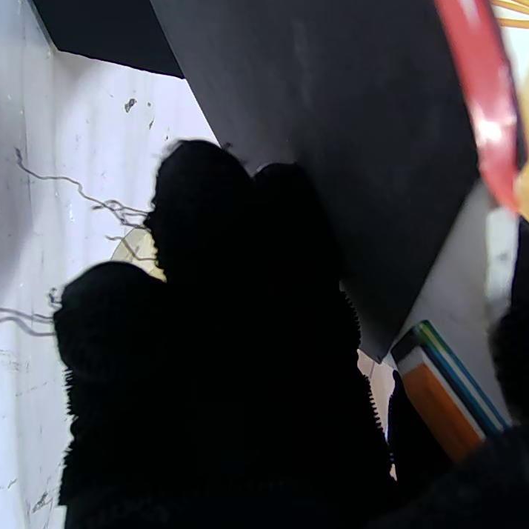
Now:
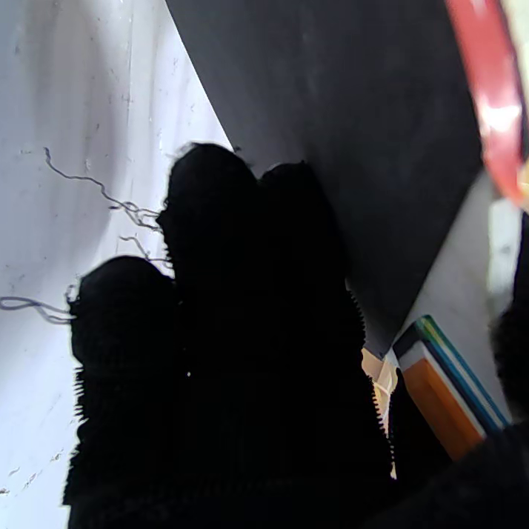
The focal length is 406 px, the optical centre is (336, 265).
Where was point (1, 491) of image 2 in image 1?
out of view
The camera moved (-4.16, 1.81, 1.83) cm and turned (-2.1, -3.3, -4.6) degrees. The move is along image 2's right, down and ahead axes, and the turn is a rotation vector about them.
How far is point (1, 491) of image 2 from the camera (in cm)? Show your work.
Same point in image 1: out of view, so can't triangulate
Estimated depth ≈ 19.6 cm
